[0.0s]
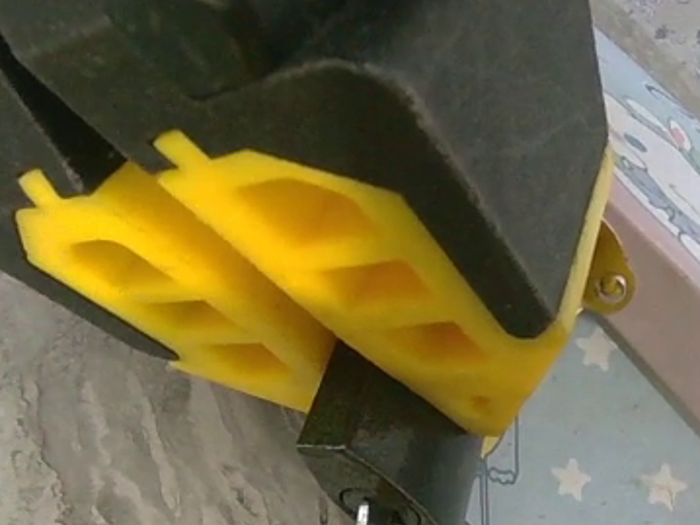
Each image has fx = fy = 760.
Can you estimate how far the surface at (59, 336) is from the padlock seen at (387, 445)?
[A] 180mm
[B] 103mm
[B]
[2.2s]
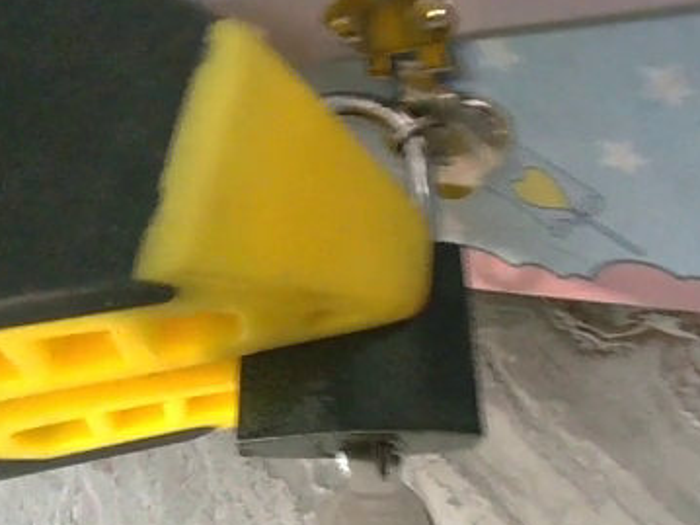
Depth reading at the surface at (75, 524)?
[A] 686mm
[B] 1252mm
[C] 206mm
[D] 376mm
[C]
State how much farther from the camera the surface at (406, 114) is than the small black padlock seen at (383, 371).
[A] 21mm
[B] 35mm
[A]
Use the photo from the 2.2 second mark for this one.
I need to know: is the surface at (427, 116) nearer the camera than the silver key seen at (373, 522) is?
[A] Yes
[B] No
[B]
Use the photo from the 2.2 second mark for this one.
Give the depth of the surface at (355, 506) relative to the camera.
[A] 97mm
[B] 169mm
[A]
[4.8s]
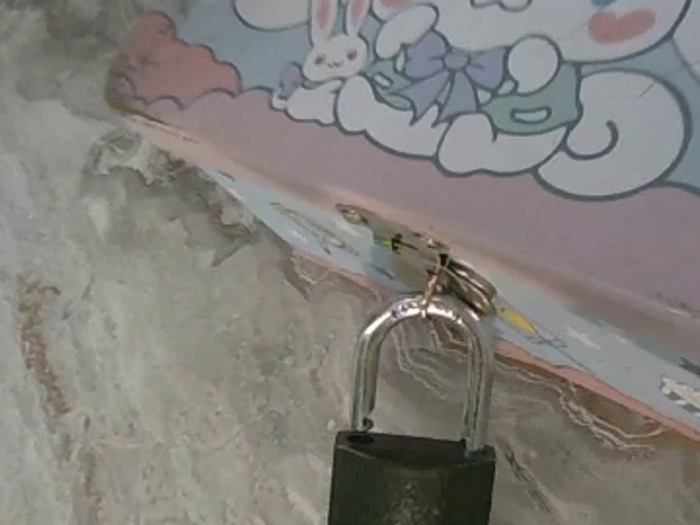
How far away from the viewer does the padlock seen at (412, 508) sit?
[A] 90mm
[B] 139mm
[B]
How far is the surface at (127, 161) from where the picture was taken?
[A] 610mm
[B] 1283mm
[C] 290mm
[C]
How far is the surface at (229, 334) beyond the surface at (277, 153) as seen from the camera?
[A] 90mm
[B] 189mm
[A]
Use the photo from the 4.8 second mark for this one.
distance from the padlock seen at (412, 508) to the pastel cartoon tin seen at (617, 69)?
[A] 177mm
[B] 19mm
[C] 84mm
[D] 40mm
[C]
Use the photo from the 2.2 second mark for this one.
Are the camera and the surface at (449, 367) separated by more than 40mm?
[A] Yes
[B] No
[A]
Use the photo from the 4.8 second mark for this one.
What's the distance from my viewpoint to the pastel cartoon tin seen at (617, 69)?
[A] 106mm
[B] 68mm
[A]
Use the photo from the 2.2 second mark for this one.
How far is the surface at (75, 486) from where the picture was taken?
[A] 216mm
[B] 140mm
[A]
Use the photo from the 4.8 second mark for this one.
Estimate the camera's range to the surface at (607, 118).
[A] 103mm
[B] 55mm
[A]
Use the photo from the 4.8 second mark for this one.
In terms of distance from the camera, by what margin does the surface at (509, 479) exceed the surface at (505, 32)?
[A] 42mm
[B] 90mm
[A]
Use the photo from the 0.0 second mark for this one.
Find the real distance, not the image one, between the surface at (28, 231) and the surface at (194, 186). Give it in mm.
23mm
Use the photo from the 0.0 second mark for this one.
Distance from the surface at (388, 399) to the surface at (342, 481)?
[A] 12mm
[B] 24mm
[A]
